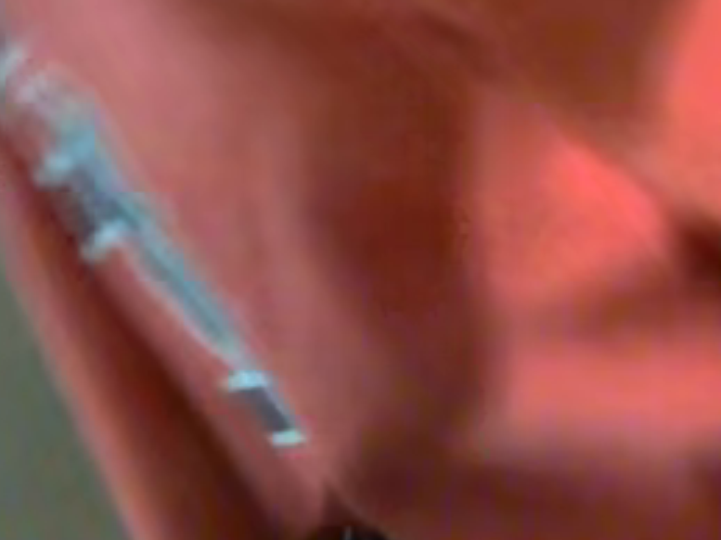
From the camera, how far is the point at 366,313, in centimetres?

about 10.6 cm

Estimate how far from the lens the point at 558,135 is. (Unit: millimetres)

about 97 mm

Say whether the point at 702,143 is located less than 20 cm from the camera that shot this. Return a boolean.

true

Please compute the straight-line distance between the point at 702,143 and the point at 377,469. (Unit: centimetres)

about 5.2 cm

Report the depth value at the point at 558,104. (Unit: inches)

about 3.8 in

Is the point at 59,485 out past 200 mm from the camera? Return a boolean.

false

